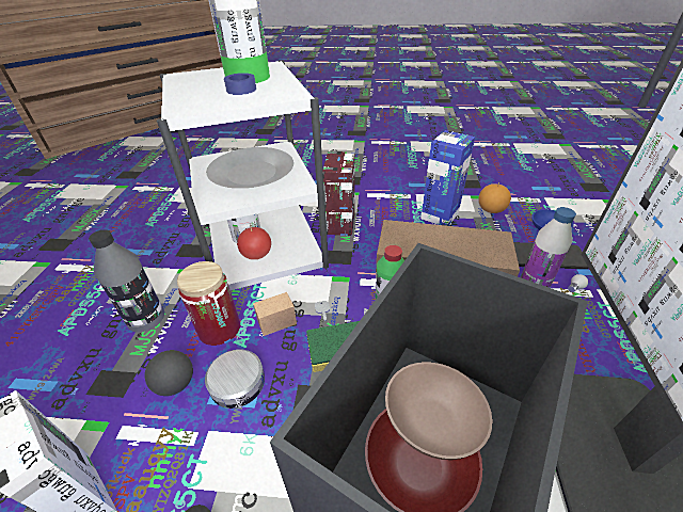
At what distance from the camera does the can seen at x=235, y=379 appear?
55.9 cm

Given the bowl seen at x=438, y=411 and the box seen at x=275, y=314, return the one farther from the camera.
the box

Work out how far the spot at pixel x=225, y=223 is from the camera's viewpoint.
88.9 cm

Is it the case that the bottle seen at x=126, y=283 is closer to the camera than the spot at pixel x=155, y=145?
yes

Is the spot at pixel x=323, y=43 more in the foreground than the spot at pixel x=672, y=416?
no

What's the range from the camera to the spot at pixel x=24, y=115?
112.1 cm

the depth at the spot at pixel x=514, y=415?
54.0 cm

depth of the spot at pixel x=672, y=488
46.1 cm

